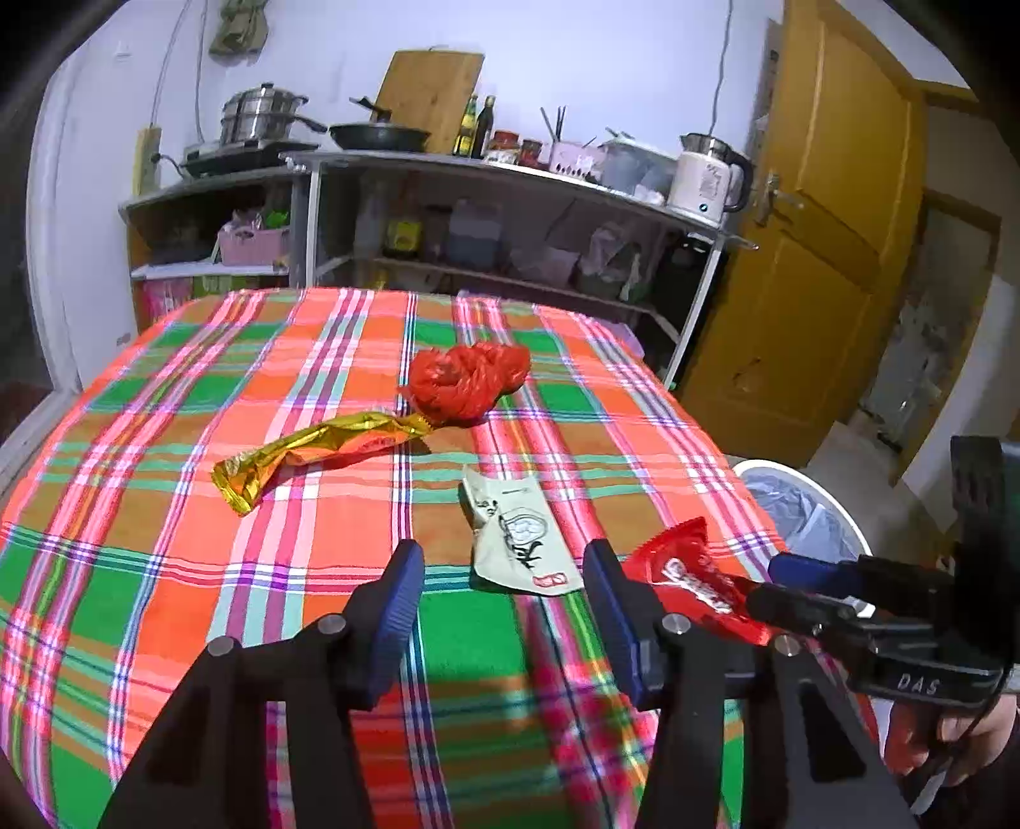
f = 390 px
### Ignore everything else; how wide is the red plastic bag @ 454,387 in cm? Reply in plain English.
Approximately 5.2 centimeters.

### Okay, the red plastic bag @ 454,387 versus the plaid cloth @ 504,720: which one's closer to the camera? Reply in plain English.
That's the plaid cloth.

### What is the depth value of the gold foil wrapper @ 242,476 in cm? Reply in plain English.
The camera is 17.2 centimeters from the gold foil wrapper @ 242,476.

